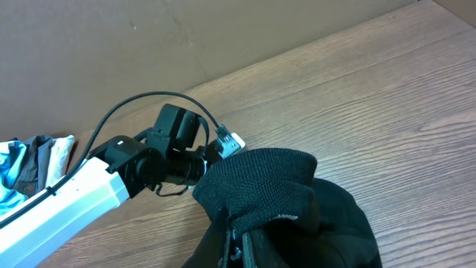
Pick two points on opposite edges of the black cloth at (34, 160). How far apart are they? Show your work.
Real span: about 17.7 cm
Edges: (27, 195), (39, 136)
Span in the image = sqrt((39 - 27)^2 + (195 - 136)^2) = 60 px
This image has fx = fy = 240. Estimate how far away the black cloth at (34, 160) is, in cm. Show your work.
Distance = focal length * real span / span in the image = 240 * 17.7 / 60 = 70.8 cm
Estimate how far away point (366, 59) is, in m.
0.62
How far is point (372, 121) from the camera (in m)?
0.53
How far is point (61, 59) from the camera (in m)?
0.62
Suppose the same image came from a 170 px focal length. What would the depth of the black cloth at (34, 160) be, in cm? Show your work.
Distance = focal length * real span / span in the image = 170 * 17.7 / 60 = 50.1 cm
